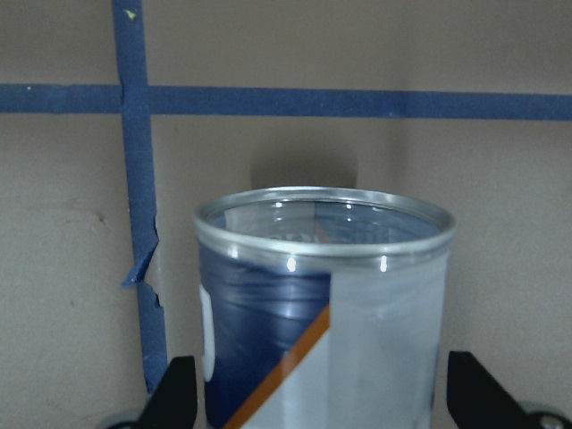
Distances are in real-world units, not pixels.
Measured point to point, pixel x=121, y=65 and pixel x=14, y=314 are 10.6 cm apart.
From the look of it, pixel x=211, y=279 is 11.9 cm from the camera.
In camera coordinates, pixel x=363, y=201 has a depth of 16.2 cm.
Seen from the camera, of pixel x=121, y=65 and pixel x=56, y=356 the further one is pixel x=56, y=356.
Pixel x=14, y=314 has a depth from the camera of 16.2 cm.
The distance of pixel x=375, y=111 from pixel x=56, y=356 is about 16.1 cm.
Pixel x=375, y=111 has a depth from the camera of 15.6 cm.
